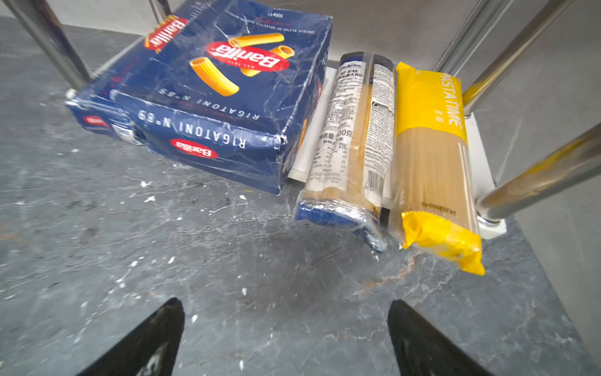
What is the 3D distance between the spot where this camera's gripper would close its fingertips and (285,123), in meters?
0.114

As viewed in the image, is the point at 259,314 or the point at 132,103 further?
the point at 259,314

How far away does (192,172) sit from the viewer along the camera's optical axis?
0.284 m

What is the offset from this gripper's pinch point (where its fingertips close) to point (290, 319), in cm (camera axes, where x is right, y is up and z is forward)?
(0.4, -7.3, 11.6)

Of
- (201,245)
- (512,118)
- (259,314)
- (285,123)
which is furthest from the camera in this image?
(512,118)

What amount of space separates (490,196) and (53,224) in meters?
0.462

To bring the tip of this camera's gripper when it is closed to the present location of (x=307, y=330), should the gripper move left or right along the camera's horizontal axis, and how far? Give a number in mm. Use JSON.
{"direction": "right", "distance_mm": 21}

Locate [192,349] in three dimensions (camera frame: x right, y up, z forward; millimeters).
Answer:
(-86, -138, 191)

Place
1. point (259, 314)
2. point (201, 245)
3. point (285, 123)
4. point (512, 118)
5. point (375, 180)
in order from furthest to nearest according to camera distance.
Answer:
point (512, 118) > point (201, 245) > point (259, 314) > point (375, 180) > point (285, 123)

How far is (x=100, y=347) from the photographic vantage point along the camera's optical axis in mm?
186

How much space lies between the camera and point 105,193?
0.257m

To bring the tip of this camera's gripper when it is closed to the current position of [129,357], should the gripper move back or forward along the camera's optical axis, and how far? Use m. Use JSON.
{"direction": "back", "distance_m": 0.033}

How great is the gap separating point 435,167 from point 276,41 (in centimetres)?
20.3

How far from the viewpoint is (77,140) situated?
29.1 cm

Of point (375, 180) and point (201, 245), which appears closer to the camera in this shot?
point (375, 180)

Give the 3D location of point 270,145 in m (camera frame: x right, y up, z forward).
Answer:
(-0.012, 0.028, 0.148)

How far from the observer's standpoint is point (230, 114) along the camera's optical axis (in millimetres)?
163

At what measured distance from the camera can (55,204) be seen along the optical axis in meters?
0.244

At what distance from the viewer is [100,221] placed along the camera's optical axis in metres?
0.240

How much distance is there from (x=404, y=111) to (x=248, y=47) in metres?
0.195

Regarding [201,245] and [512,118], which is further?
[512,118]

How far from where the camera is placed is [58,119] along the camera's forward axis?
307 mm

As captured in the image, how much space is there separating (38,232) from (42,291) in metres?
0.064

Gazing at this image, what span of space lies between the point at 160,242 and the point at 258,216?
111 mm

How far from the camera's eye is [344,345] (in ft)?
0.670

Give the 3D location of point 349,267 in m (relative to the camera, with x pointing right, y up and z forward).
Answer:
(0.072, -0.086, 0.242)

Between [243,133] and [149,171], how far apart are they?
19.8 cm
